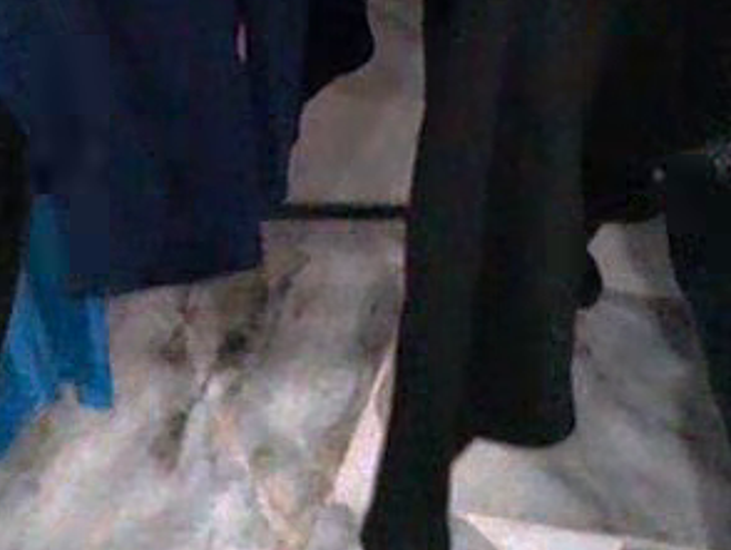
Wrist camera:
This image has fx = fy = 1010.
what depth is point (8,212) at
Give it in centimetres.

8.8 centimetres

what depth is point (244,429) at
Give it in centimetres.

92.2 centimetres

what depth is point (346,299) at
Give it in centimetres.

103.5 centimetres

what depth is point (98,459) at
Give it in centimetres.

89.0 centimetres

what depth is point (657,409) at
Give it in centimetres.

97.1 centimetres

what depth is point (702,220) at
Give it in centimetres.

9.8 centimetres

